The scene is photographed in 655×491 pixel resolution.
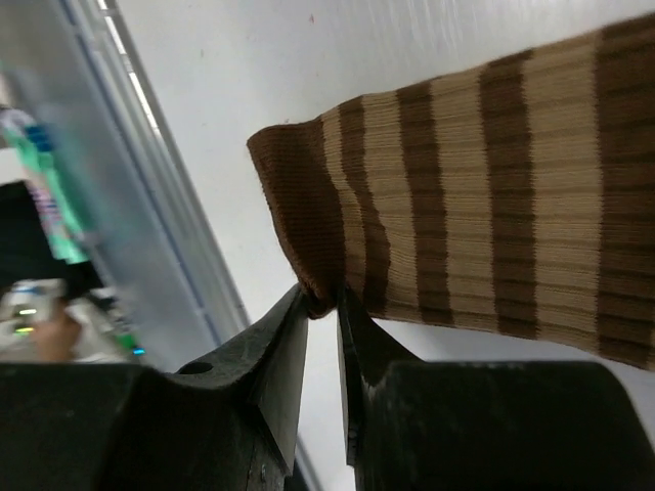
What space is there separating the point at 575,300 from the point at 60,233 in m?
0.664

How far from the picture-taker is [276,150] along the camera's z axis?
139mm

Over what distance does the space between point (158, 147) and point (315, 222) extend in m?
0.188

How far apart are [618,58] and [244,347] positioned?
98mm

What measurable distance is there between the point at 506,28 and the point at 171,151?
0.751ft

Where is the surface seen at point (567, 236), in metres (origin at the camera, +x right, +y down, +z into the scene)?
(0.056, -0.002, 0.097)

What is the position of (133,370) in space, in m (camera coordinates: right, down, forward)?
(-0.017, 0.011, 0.034)

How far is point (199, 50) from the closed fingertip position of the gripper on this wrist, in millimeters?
136

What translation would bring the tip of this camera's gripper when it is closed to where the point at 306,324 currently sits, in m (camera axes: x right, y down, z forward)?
(-0.005, 0.010, -0.007)

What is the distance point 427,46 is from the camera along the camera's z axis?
11.1 centimetres

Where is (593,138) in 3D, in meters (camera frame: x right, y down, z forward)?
(0.056, -0.023, 0.087)

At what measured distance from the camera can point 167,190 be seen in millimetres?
299

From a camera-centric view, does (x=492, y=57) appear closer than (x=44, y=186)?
Yes

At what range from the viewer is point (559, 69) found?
0.087 metres

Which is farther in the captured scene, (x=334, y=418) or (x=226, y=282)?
(x=226, y=282)

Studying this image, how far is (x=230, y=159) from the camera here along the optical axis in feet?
0.709

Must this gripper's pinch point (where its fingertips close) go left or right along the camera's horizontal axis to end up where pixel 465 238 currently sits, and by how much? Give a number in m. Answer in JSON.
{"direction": "right", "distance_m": 0.043}

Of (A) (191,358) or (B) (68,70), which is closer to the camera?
(B) (68,70)

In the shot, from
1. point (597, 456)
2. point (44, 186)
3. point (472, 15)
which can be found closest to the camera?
point (597, 456)

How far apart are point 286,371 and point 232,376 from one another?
0.024 m

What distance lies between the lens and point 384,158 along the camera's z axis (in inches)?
4.95

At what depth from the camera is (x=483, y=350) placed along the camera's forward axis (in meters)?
0.141

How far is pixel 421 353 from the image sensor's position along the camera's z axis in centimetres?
16.7

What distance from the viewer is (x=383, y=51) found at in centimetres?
12.2

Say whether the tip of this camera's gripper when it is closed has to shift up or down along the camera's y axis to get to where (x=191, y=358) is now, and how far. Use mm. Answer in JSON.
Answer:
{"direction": "down", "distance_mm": 118}

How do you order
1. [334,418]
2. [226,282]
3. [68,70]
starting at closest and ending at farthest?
1. [334,418]
2. [226,282]
3. [68,70]

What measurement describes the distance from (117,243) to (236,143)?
14.96 inches
